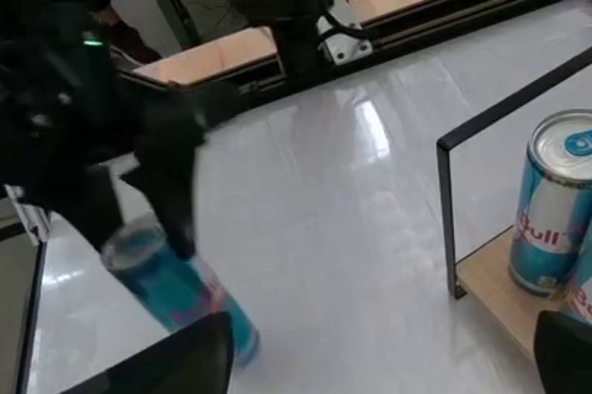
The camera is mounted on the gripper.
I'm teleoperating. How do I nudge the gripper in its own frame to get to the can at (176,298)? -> 4.8 in left, 3.1 in down, 7.6 in forward
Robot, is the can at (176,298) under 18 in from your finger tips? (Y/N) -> Y
